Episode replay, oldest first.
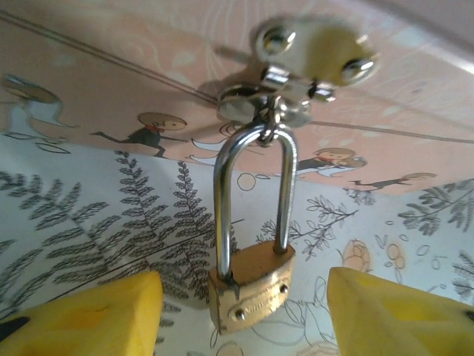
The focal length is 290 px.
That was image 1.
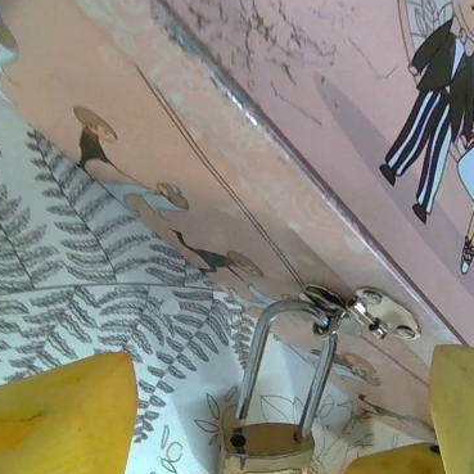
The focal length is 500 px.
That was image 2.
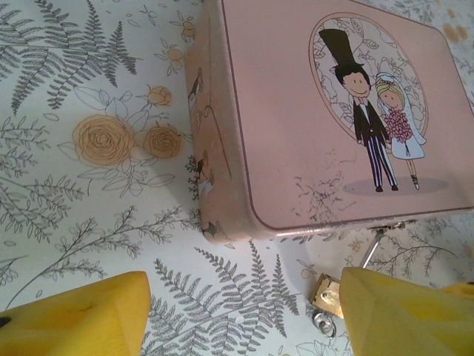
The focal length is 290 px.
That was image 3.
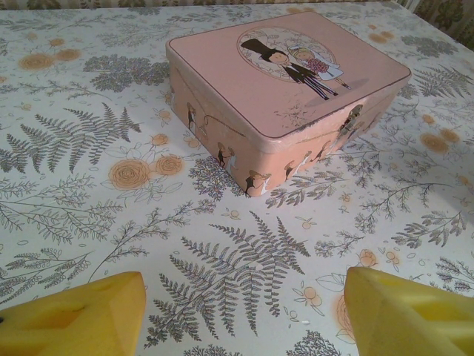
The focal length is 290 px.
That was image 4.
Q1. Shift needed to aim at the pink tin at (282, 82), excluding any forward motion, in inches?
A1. Move 1.6 in right and 1.3 in up to align with the pink tin at (282, 82).

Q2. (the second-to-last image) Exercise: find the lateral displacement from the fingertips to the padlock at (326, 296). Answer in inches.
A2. Something like 2.7 in right.

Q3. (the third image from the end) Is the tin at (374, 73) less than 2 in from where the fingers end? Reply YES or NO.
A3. NO

